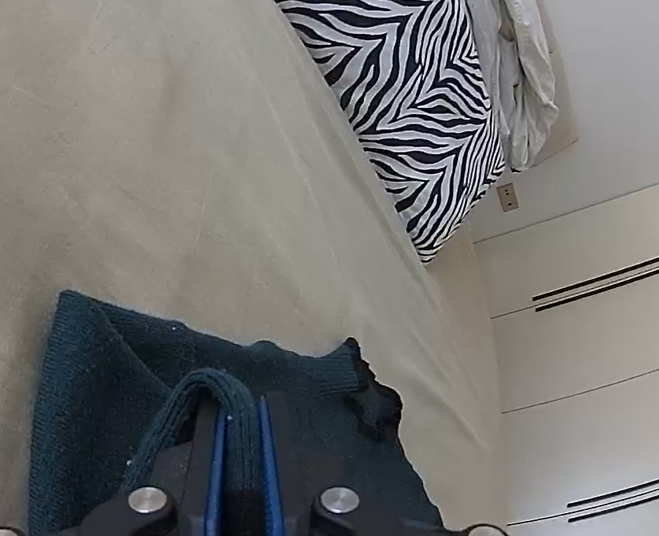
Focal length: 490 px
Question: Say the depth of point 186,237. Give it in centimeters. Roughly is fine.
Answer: Approx. 22 cm

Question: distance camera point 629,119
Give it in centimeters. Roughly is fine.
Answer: Approx. 184 cm

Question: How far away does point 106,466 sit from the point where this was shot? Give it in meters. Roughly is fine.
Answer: Approx. 0.13 m

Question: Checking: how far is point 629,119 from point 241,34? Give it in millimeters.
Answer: Approx. 2154 mm

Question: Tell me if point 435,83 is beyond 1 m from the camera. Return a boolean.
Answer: False

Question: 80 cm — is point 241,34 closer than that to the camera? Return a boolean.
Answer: True

